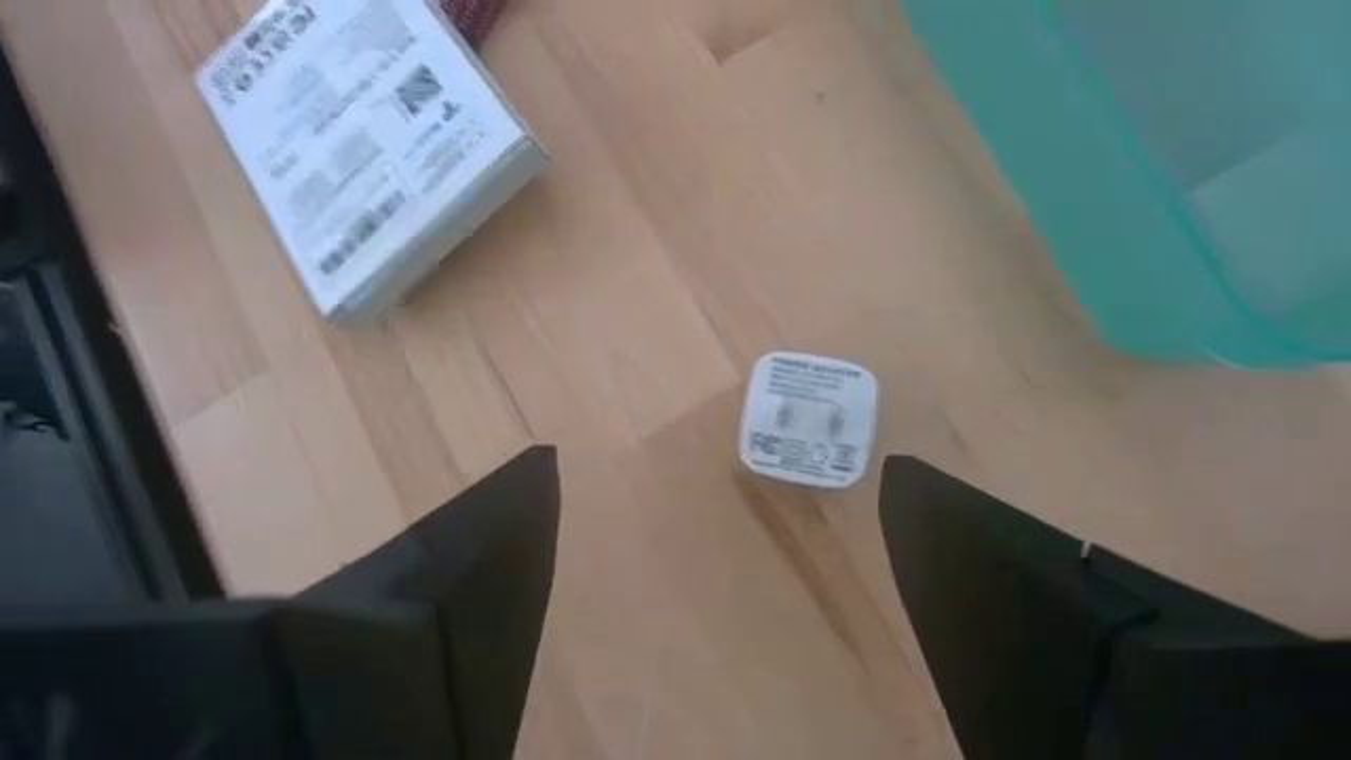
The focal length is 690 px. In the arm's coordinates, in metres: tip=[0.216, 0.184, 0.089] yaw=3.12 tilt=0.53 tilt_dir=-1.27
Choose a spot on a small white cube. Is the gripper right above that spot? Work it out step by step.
Small white cube: pixel (807, 421)
Where the gripper would land: (772, 488)
Error right in the picture ≈ 0.012 m
Error up in the picture ≈ 0.017 m
Picture right, in the arm's axes = (cos(yaw), sin(yaw)) = (cos(3.12), sin(3.12)) = (-1.000, 0.022)
Picture up, in the arm's axes = (-sin(yaw), cos(yaw)) = (-0.022, -1.000)
Move = error right * picture right + error up * picture up = 0.012 * (-1.000, 0.022) + 0.017 * (-0.022, -1.000) = (-0.012, -0.017) m
Target = tip + move = (0.216, 0.184) + (-0.012, -0.017) = (0.204, 0.167) m
Length of the move = sqrt((-0.012)^2 + (-0.017)^2) = 0.021 m
Lined up (within 0.02 m)? 0.021 >= 0.02, so no
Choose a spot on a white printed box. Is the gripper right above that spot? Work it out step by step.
White printed box: pixel (359, 138)
Where the gripper would land: (772, 488)
Error right in the picture ≈ -0.125 m
Error up in the picture ≈ 0.109 m
Picture right, in the arm's axes = (cos(yaw), sin(yaw)) = (cos(3.12), sin(3.12)) = (-1.000, 0.022)
Picture up, in the arm's axes = (-sin(yaw), cos(yaw)) = (-0.022, -1.000)
Move = error right * picture right + error up * picture up = -0.125 * (-1.000, 0.022) + 0.109 * (-0.022, -1.000) = (0.123, -0.112) m
Target = tip + move = (0.216, 0.184) + (0.123, -0.112) = (0.339, 0.072) m
Length of the move = sqrt(0.123^2 + (-0.112)^2) = 0.166 m
Lined up (within 0.02 m)? 0.166 >= 0.02, so no
